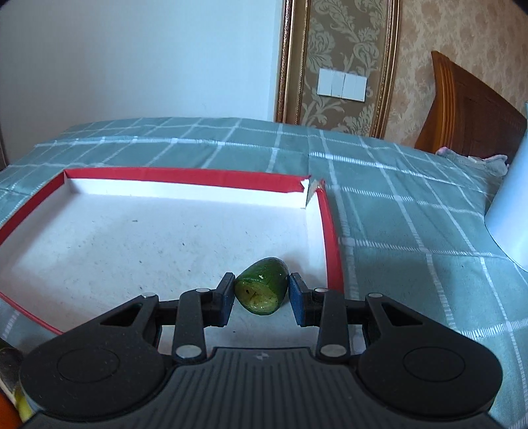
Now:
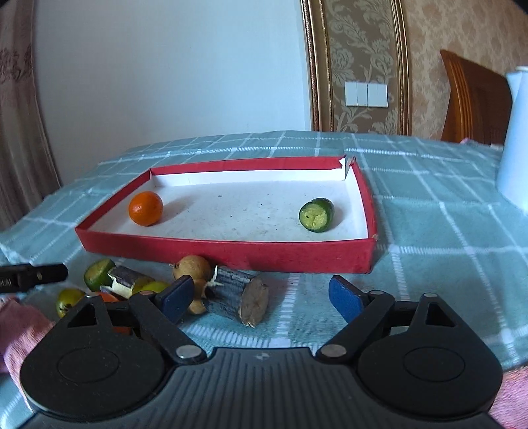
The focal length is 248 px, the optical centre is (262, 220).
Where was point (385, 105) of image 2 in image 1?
[362, 99]
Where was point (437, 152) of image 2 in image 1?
[419, 168]
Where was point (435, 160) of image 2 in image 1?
[418, 180]
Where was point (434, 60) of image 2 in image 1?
[423, 60]
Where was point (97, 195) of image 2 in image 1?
[17, 194]
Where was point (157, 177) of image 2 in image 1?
[73, 181]
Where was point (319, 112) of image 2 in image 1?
[285, 98]
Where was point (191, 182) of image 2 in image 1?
[108, 191]
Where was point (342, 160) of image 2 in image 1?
[304, 182]
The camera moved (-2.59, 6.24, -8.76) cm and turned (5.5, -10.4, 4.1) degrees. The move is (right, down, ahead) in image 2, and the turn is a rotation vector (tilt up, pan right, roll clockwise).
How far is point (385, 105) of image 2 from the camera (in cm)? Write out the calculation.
In image 1: (362, 99)
Lens distortion: too large to triangulate
Estimated depth ≈ 76.5 cm
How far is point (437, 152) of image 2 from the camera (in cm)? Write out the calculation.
In image 1: (419, 168)
Lens distortion: too large to triangulate
Estimated depth ≈ 43.7 cm
